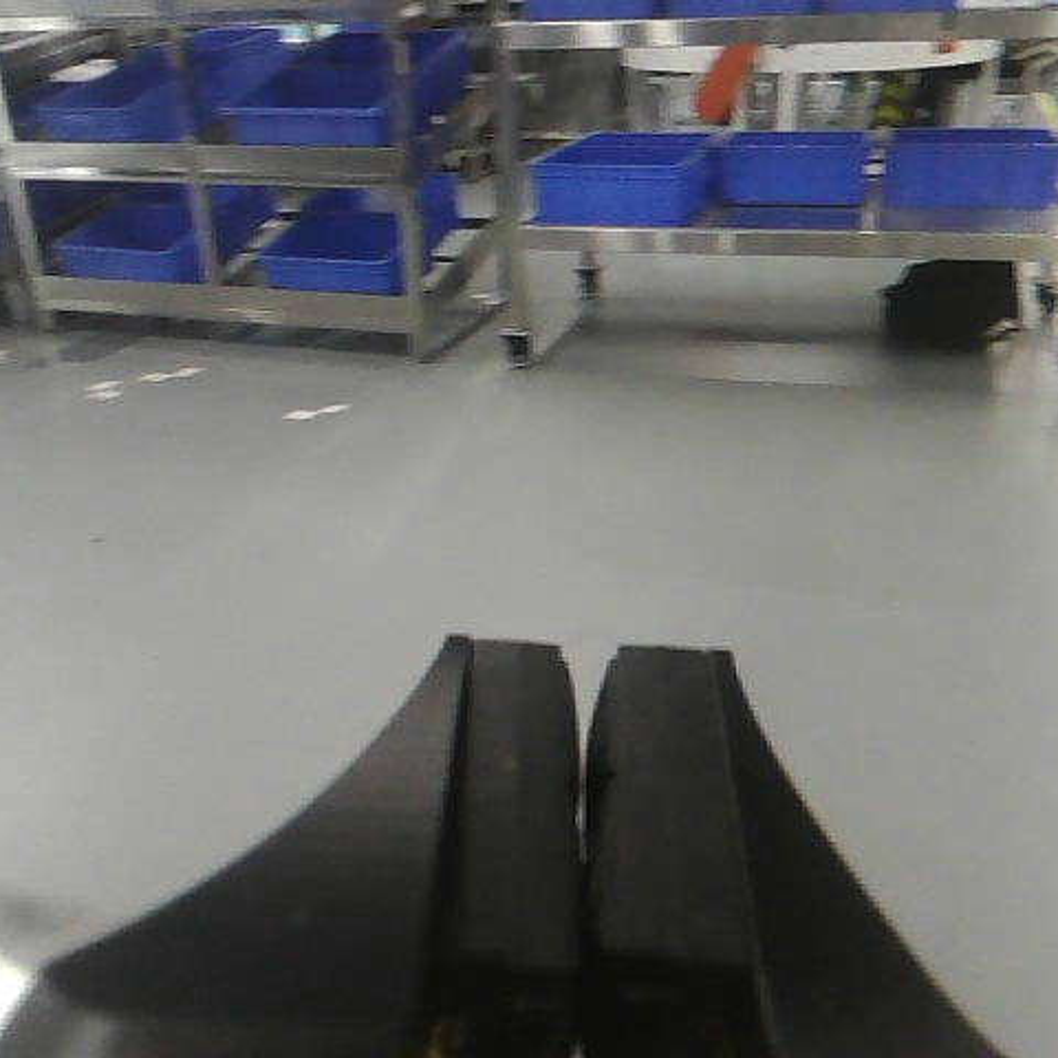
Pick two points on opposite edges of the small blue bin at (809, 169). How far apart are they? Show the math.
Real size ≈ 37.6 cm
Opposite edges: (719, 169), (862, 169)
Apparent size = 862 - 719 = 143 px
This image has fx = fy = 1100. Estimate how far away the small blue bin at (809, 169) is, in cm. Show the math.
Depth = focal length · real size / apparent size = 1100 · 37.6 / 143 = 289.2 cm
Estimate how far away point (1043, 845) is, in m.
1.363
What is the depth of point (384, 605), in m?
1.890
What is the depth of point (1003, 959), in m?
1.210
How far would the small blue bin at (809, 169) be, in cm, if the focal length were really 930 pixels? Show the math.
Depth = focal length · real size / apparent size = 930 · 37.6 / 143 = 244.5 cm
